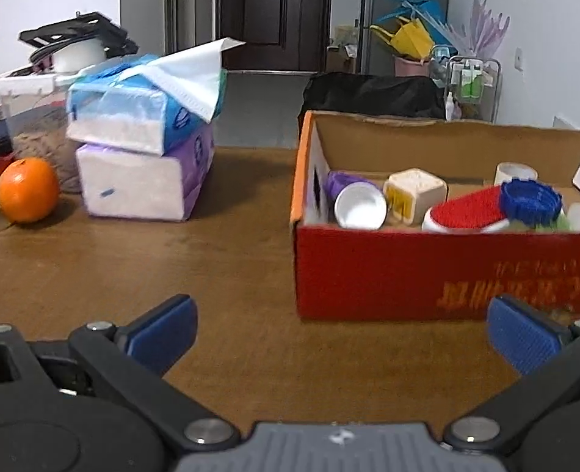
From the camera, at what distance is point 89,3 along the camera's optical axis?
2261 millimetres

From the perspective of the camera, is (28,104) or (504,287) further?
(28,104)

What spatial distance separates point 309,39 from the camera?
4397 millimetres

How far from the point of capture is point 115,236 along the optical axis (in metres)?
0.38

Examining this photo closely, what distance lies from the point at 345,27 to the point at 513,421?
471.9 cm

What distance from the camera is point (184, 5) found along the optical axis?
3475mm

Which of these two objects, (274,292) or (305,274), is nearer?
(305,274)

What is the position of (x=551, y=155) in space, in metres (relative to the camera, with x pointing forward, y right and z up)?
(0.445, 0.290, 0.085)

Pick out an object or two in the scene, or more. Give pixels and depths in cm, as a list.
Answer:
- blue cap (531, 200): 32.8 cm
- white cup (360, 206): 37.0 cm
- cream cube (415, 192): 37.6 cm
- red brush (463, 210): 35.3 cm

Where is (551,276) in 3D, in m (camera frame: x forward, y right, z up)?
(0.259, 0.166, -0.030)

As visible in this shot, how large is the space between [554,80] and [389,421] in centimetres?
153.6

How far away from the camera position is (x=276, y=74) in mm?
4442

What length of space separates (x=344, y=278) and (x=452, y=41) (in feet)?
7.08

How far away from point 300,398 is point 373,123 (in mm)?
302

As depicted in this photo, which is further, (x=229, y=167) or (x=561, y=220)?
(x=229, y=167)

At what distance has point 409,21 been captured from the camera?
2.38 meters

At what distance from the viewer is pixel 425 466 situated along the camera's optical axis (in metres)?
0.05

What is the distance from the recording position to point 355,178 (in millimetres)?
420
